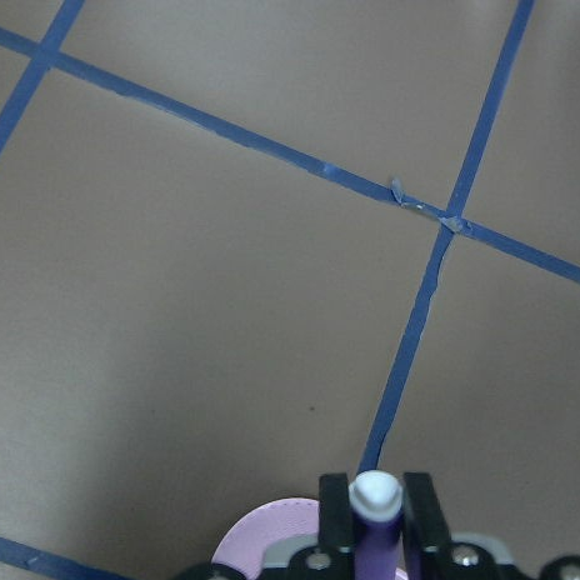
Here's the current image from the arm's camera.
In the gripper's own frame, the purple pen at (375,550)'s up/down displacement from the approach line is 6 millimeters down.
From the lens, the purple pen at (375,550) is about 151 millimeters away.
